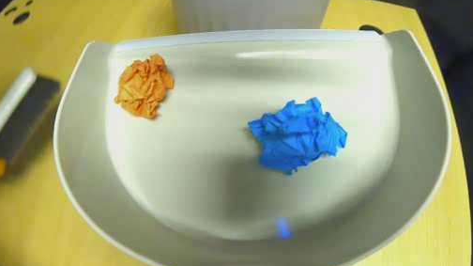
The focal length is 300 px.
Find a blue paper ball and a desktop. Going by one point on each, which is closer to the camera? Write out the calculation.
Blue paper ball: at (297, 133), depth ~ 17.3 cm
Desktop: at (27, 232), depth ~ 31.6 cm
Depths: 17.3 < 31.6
Answer: blue paper ball
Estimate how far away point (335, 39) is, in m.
0.180
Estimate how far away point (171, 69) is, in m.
0.191
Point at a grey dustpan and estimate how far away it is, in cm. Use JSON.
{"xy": [215, 185], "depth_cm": 17.1}
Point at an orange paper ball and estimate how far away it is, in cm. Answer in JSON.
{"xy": [144, 85], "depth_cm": 18.6}
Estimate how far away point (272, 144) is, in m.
0.175
